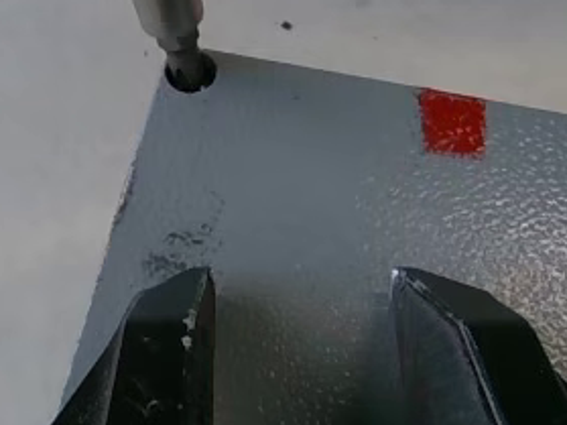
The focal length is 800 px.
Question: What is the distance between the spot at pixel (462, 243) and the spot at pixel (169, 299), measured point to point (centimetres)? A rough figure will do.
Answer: ~4 centimetres.

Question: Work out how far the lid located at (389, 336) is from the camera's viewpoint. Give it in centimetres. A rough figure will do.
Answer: ~10 centimetres.

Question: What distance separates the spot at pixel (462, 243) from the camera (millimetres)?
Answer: ~106 millimetres.

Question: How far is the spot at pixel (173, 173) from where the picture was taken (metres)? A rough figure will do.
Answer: ~0.11 metres.

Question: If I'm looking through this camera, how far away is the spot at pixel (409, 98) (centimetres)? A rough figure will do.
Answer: ~12 centimetres.

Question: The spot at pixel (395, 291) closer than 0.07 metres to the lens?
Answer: Nope.

